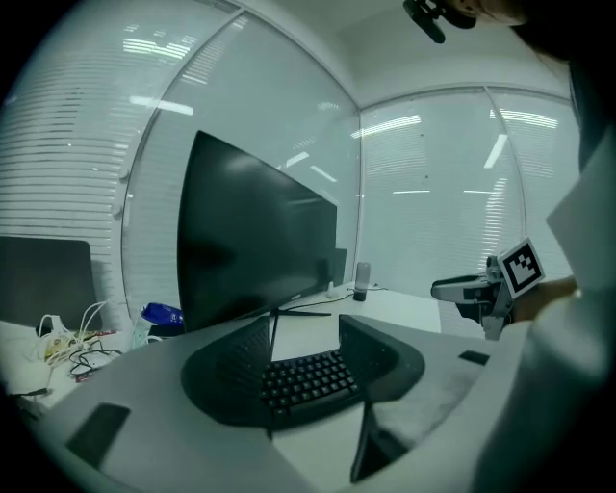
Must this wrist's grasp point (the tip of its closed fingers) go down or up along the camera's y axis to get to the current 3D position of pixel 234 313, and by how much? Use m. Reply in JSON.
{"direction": "down", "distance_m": 0.083}

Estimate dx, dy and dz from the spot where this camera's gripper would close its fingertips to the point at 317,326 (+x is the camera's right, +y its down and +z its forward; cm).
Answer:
(2.2, 22.1, 34.9)

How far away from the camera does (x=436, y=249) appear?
751mm

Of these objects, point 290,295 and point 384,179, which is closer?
point 290,295

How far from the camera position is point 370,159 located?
1058mm

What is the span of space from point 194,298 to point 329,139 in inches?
40.11

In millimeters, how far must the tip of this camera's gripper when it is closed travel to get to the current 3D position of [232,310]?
232

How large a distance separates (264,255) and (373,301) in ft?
2.12

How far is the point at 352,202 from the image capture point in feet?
3.42

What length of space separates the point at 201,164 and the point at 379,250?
3.608 feet

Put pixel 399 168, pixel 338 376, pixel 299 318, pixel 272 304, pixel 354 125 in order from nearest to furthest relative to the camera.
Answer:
pixel 338 376
pixel 272 304
pixel 299 318
pixel 399 168
pixel 354 125

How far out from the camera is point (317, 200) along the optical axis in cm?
52.7

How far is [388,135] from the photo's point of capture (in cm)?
93.2

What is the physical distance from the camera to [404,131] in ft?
2.75

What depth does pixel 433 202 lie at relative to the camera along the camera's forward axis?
0.76 m

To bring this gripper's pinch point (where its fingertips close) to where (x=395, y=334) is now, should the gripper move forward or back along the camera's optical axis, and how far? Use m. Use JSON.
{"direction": "back", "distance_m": 0.052}

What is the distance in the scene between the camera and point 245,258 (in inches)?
11.34

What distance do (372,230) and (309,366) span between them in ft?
3.33

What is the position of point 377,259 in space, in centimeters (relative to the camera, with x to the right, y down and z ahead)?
(51.8, 9.7, 102.1)

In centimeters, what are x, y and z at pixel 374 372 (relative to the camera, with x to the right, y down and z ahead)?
(3.3, 6.3, 5.6)

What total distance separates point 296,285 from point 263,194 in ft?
0.92

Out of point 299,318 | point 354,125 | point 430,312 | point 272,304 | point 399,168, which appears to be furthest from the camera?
point 354,125

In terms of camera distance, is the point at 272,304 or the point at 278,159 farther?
the point at 278,159

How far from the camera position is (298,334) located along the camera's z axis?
1.337ft

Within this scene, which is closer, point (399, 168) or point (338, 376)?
point (338, 376)

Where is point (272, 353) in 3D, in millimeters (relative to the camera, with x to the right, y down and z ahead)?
(-89, 270, 311)

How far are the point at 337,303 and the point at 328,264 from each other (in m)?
0.20
